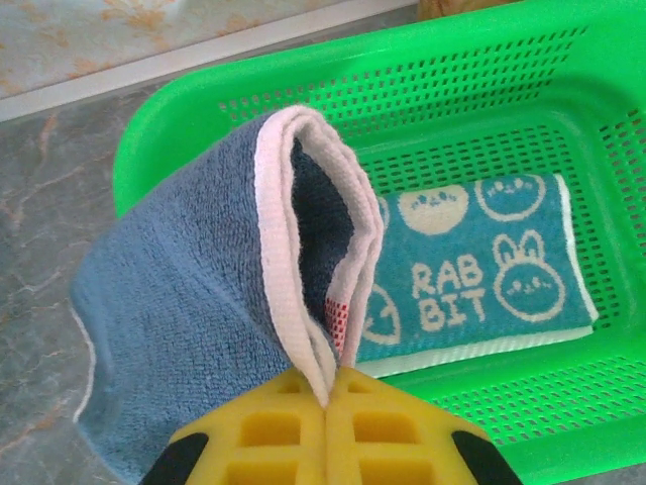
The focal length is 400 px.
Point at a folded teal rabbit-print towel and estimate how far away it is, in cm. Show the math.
Location: (474, 268)
Edge pixels: (448, 187), (480, 355)
Size in pixels = √((480 − 448)² + (355 − 187)²) = 171 px
True size ≈ 12.6 cm
Depth = focal length × true size / size in pixels = 400 × 12.6 / 171 = 29.5 cm
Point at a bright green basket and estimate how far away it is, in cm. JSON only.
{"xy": [162, 121], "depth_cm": 23.7}
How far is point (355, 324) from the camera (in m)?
0.10
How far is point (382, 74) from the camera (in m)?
0.25
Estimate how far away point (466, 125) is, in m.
0.32
